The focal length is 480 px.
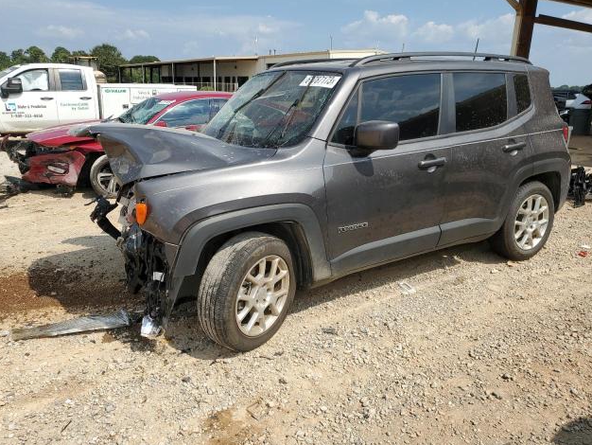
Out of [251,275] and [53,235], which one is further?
[53,235]

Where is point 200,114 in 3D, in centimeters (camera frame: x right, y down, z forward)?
(-164, -185, 825)

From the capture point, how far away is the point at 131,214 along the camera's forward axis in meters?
3.42

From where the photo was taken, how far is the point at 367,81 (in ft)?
11.9

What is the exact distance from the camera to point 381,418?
2747mm

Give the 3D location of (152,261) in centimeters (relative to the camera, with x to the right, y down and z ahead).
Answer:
(-94, 26, 317)

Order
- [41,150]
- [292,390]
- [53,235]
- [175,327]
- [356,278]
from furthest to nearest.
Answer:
[41,150] > [53,235] > [356,278] > [175,327] > [292,390]

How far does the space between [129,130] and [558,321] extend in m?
3.56

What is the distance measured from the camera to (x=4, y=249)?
17.2ft

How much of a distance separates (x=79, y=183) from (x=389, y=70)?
6048mm

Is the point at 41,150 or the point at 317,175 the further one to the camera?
the point at 41,150

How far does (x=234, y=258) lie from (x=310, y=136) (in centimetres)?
104

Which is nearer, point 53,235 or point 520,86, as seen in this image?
point 520,86

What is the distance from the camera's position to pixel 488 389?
117 inches

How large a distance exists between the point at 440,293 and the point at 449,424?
1676mm

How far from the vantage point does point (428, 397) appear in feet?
9.56

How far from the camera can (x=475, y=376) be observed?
3.11 meters

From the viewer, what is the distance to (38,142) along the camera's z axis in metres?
7.22

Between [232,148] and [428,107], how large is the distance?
66.4 inches

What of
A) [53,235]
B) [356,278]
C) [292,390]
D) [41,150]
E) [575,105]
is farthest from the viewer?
[575,105]

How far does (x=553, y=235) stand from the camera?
227 inches

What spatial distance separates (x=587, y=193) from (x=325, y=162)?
5.79 meters

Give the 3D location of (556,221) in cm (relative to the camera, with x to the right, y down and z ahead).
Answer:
(343, -2, 636)
